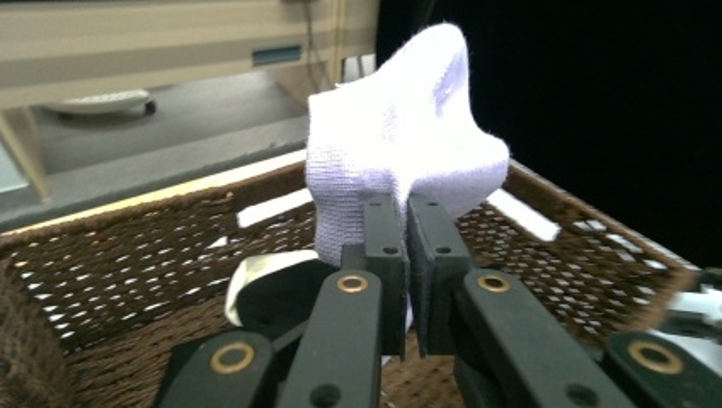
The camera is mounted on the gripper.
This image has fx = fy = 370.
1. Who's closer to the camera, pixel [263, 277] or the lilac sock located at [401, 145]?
The lilac sock located at [401, 145].
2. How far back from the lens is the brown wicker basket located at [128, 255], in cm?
27.3 cm.
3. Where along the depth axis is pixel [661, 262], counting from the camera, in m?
0.269 m.
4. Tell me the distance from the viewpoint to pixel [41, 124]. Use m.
1.628 m.
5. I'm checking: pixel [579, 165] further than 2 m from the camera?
No.
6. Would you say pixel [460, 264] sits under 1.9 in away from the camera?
No.
